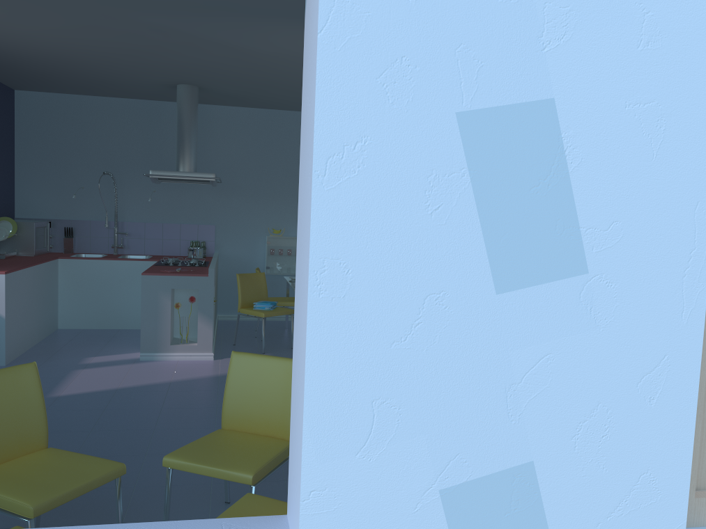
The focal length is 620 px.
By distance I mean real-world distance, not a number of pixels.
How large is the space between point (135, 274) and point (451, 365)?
598 centimetres

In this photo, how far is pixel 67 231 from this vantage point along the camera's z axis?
6.85 meters

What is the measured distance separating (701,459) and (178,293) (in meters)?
4.92

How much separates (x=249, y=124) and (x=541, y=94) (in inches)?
254

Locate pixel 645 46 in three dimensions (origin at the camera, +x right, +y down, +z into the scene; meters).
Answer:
(0.52, -0.39, 1.10)

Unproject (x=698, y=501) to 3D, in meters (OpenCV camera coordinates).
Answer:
(0.71, 0.49, 1.27)

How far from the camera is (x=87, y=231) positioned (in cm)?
694

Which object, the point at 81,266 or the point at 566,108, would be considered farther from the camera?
the point at 81,266

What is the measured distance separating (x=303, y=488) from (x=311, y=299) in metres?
0.32

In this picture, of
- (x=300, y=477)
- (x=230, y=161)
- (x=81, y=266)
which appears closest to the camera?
(x=300, y=477)

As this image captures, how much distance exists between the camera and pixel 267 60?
4.86m

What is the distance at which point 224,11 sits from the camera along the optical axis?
3.70 metres

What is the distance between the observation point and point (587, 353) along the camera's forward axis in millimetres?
1129

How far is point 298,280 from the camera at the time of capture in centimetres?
116

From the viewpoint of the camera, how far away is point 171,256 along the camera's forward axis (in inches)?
277

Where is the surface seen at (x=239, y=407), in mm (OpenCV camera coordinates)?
(-490, 618, 2667)

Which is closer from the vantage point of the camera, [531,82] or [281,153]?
[531,82]

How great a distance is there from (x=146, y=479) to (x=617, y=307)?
2565 millimetres

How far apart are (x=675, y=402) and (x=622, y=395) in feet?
0.38

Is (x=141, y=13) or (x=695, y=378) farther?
(x=141, y=13)

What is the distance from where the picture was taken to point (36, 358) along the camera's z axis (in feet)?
17.0

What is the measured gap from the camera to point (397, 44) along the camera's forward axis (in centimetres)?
101

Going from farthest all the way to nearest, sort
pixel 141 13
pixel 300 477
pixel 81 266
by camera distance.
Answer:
pixel 81 266, pixel 141 13, pixel 300 477
